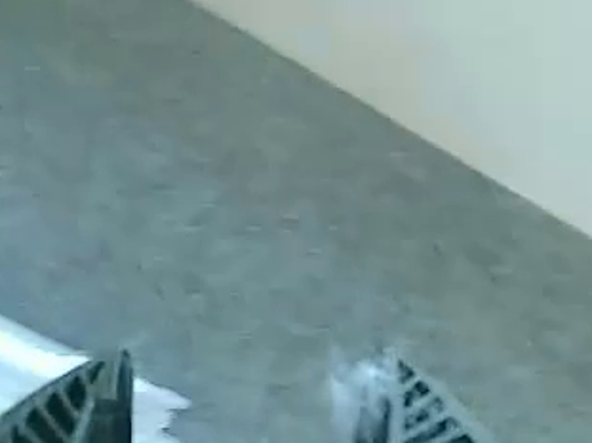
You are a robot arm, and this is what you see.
(1) Tell me the distance from the camera to the point at (160, 269). Give it in cm. Number only.
Solution: 40.6
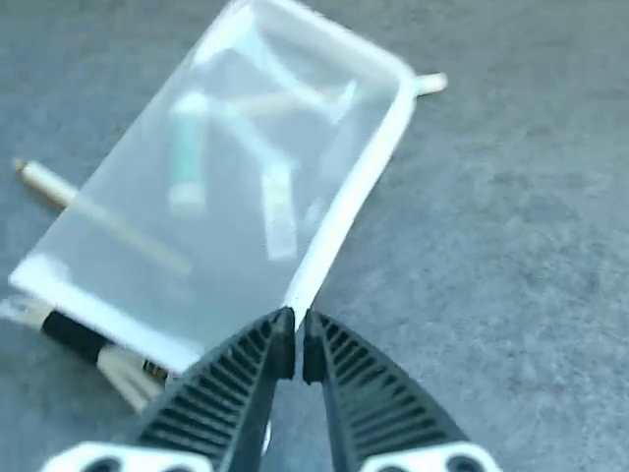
(2) Tell me the distance from the camera to the point at (136, 380). Give it in cm. Number only.
Solution: 21.0
